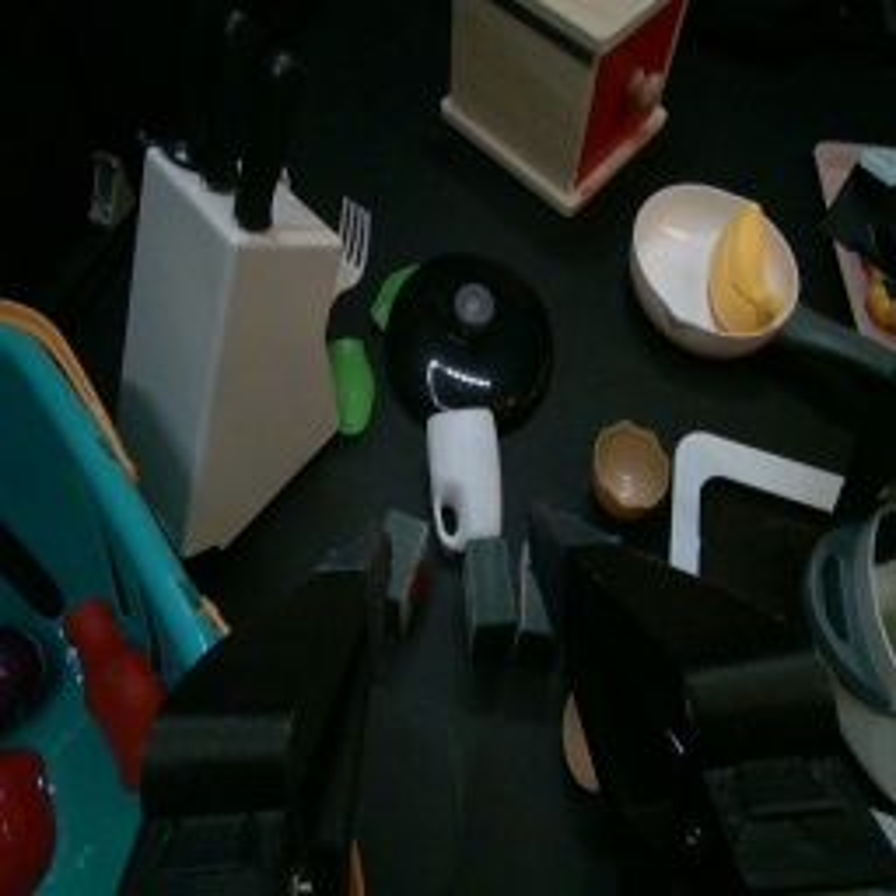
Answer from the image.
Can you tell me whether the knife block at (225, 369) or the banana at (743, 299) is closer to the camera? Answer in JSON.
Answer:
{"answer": "knife block"}
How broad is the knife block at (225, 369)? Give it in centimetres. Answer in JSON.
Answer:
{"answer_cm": 9.8}
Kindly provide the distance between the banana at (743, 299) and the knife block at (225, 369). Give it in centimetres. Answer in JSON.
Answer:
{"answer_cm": 33.1}
